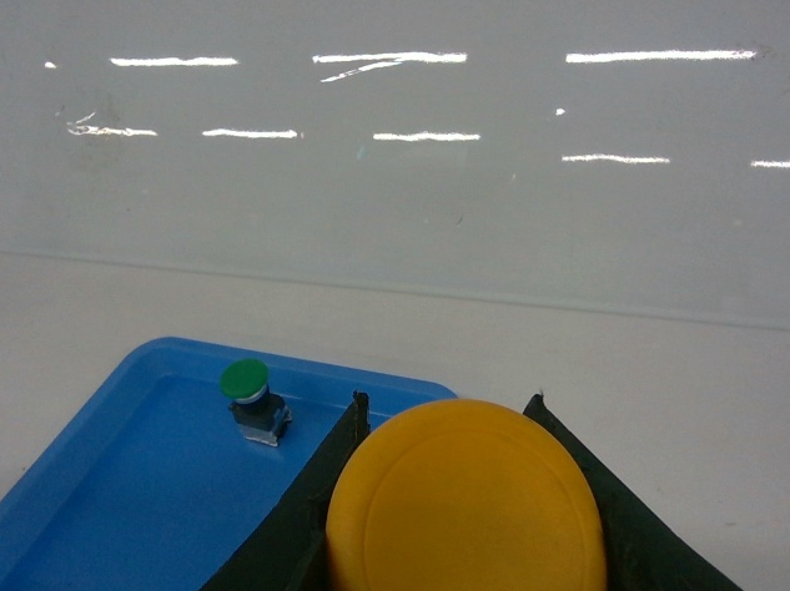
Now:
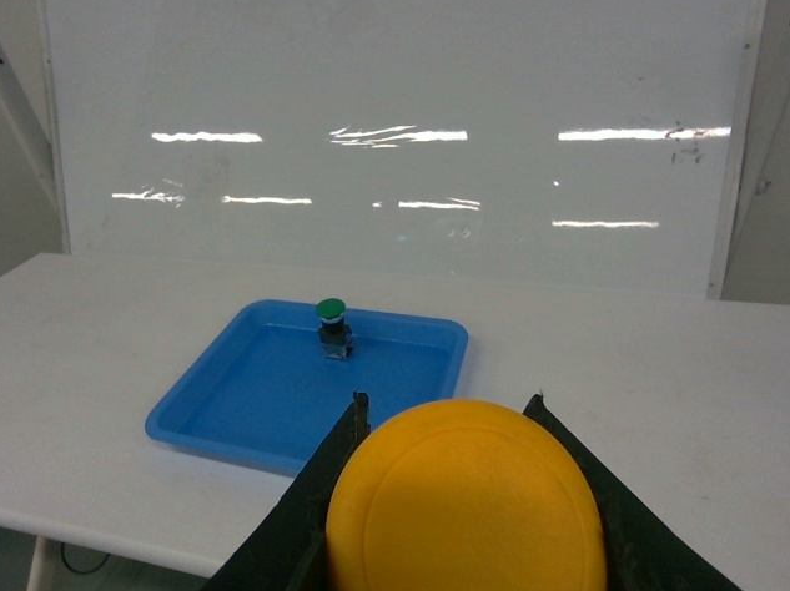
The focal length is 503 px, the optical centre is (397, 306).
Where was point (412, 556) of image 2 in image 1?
moved
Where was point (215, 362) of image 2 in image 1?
[71, 457]
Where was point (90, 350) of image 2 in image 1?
out of view
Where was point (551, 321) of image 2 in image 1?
[590, 373]
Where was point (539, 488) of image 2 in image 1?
on the gripper
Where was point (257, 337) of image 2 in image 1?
[151, 398]
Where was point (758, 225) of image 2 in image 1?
out of view
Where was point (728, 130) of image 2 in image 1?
out of view
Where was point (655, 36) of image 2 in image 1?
out of view
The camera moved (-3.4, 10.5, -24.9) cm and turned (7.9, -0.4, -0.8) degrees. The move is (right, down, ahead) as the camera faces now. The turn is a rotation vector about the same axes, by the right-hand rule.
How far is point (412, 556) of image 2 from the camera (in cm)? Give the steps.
Match in image 1: it moved, so can't triangulate
Depth ≈ 6.6 cm
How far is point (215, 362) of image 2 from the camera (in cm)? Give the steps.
Match in image 1: (71, 457)
Lens distortion: small
Corrected for the turn = (71, 457) rotated by (-7.9, 0.4, 0.8) degrees = (56, 531)
Parallax in y = 531 - 362 = 169 px
Pixels from centre = 531 - 306 = 225 px
Depth = (focal length × move down - pixels from centre × move ahead) / parallax = (503 × 10.5 - 225 × (-24.9)) / 169 = (5281.5 - (-5602.5)) / 169 = 10884 / 169 = 64.4 cm
